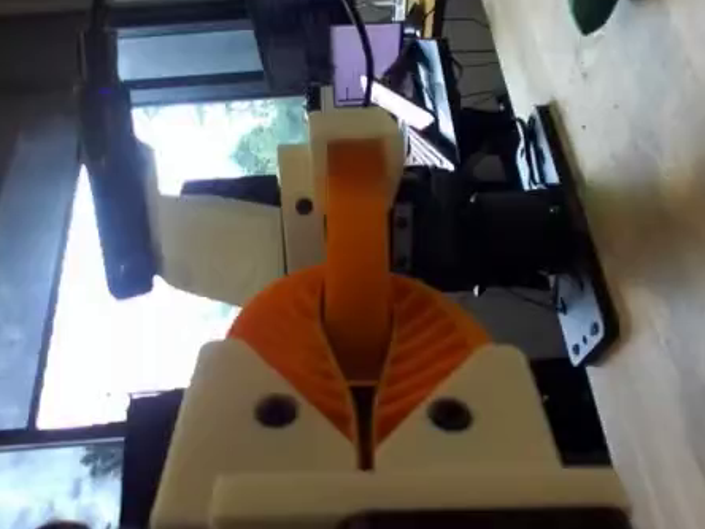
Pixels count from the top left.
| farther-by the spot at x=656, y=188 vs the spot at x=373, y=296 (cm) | 17.3 |
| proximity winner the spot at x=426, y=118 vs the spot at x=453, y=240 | spot at x=453, y=240 |
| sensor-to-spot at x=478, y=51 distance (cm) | 199.3 |
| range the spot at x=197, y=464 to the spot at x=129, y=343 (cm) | 230.9 |
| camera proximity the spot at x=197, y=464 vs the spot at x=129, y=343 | spot at x=197, y=464 |
